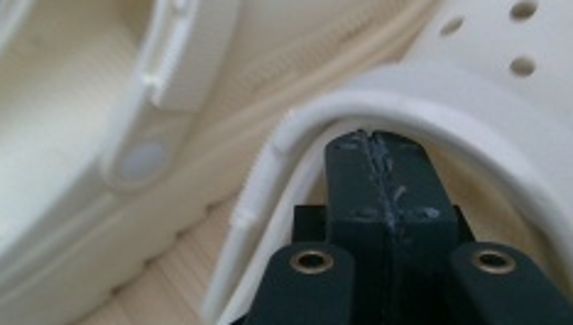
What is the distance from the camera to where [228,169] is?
0.203 meters

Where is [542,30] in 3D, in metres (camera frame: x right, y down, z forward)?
(0.071, -0.037, 0.142)

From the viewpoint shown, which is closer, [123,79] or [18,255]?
[18,255]

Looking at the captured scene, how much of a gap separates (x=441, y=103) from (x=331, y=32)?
0.105 meters

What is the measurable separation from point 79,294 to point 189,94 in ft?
0.288

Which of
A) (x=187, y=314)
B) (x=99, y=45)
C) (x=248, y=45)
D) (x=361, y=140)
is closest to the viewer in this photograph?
(x=361, y=140)

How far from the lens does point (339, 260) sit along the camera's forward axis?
72 mm

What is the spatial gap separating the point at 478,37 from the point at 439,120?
6.8 cm

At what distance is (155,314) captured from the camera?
20.4 centimetres

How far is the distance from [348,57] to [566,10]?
3.24 inches

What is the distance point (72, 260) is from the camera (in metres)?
0.181

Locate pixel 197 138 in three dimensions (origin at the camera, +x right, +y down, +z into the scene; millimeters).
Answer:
(-30, -8, 183)

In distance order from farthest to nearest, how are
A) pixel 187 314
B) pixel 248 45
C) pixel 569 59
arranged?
1. pixel 187 314
2. pixel 248 45
3. pixel 569 59

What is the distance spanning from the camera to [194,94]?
159mm

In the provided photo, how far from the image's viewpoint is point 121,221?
18.3 cm

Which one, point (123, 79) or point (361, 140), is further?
point (123, 79)

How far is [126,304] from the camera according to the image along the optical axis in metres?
0.208

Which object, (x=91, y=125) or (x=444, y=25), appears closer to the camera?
(x=444, y=25)

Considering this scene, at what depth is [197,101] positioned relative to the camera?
162 mm

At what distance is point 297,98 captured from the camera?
0.663 ft

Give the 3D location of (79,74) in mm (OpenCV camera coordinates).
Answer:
(-84, -36, 223)

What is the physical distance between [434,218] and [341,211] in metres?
0.014

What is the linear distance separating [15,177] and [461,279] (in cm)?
18.8
